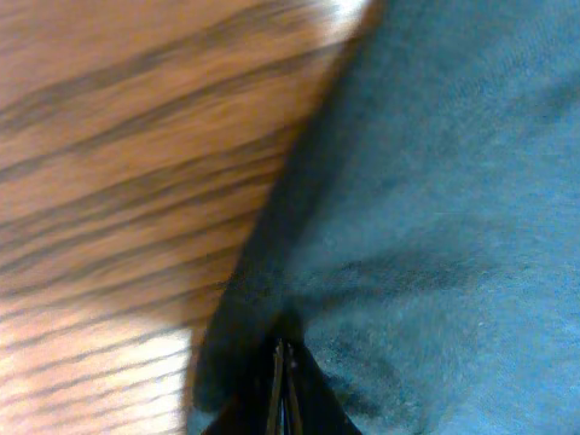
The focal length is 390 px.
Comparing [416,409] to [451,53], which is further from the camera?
[416,409]

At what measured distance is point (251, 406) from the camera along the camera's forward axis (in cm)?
6.1

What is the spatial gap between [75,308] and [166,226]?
29 mm

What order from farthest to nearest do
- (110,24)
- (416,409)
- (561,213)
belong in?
(416,409)
(561,213)
(110,24)

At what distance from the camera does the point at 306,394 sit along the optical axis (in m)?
0.065

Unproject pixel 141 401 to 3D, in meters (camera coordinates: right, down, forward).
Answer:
(-0.038, 0.047, 0.100)

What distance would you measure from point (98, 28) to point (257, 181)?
37mm

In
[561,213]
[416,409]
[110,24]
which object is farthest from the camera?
[416,409]

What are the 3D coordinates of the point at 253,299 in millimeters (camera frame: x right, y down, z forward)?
(-8, 19, 89)

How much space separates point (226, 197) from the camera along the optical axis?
0.078 metres

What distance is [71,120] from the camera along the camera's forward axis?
6.8 centimetres

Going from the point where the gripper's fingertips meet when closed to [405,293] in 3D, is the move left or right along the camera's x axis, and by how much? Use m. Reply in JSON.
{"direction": "right", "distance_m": 0.029}

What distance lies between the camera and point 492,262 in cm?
9.1

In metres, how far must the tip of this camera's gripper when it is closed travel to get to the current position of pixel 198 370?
0.021

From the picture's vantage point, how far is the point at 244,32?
6.5 cm

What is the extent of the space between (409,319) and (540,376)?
4.7 centimetres

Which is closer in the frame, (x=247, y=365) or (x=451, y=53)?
(x=451, y=53)

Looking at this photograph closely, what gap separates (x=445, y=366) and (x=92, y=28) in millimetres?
110

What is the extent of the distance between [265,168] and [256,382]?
3.9 centimetres

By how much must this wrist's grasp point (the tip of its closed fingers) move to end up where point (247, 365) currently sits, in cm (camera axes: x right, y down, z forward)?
(-0.9, 0.3, 0.3)

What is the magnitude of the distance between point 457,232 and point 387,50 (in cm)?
4.3

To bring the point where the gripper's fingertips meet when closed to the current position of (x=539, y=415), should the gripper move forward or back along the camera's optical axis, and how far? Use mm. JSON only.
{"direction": "forward", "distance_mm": 22}

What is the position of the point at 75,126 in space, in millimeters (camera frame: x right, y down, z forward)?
(-38, -16, 69)

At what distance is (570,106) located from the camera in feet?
0.250

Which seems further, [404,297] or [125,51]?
[404,297]

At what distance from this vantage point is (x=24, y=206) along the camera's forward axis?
0.243 ft

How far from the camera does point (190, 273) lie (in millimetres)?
85
